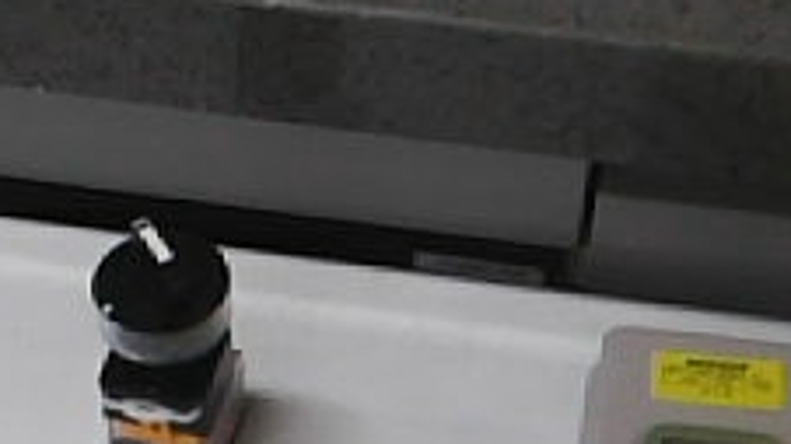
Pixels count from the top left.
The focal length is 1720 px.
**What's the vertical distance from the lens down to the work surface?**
Approx. 14.5 inches

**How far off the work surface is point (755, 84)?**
Approx. 3.5 inches

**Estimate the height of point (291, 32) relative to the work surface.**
Approx. 3.5 inches

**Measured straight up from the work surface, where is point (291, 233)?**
Approx. 0.0 inches

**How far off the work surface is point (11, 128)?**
Approx. 1.2 inches

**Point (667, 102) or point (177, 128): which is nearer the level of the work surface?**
Point (177, 128)

